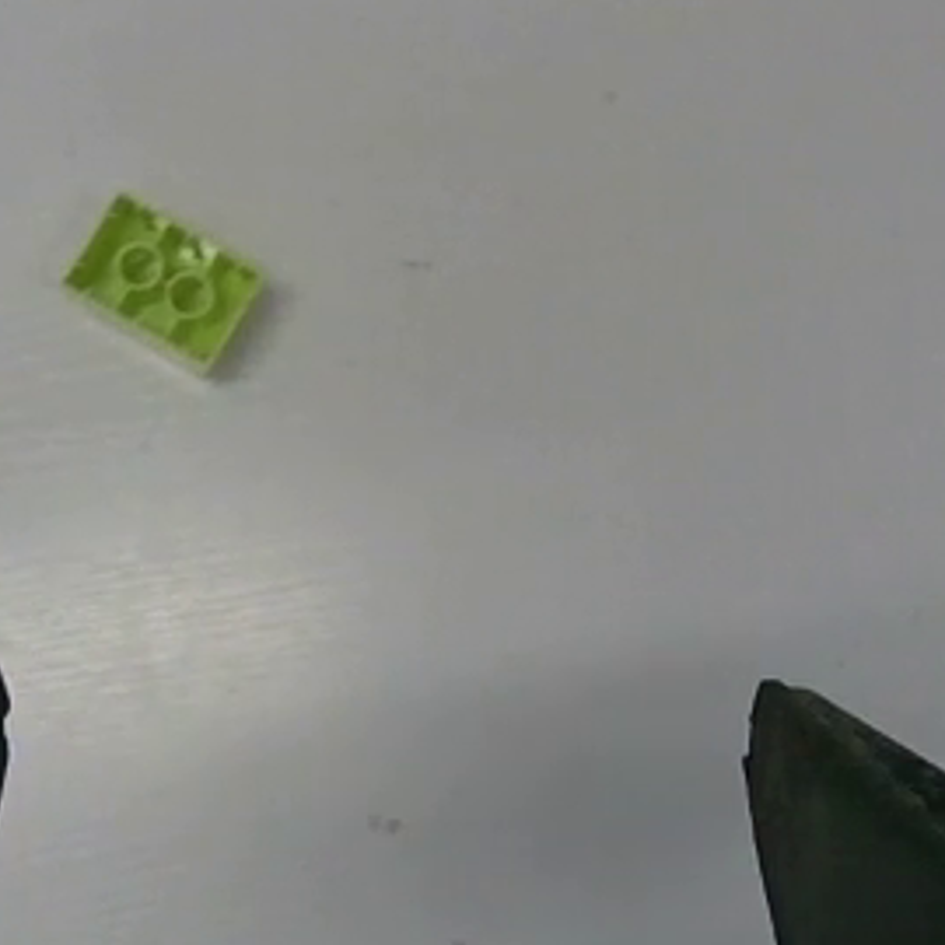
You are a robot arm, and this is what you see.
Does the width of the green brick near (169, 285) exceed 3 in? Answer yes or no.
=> no
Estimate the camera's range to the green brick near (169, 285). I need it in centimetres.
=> The depth is 37.5 cm.
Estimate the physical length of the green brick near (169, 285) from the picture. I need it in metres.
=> It measures roughly 0.046 m.
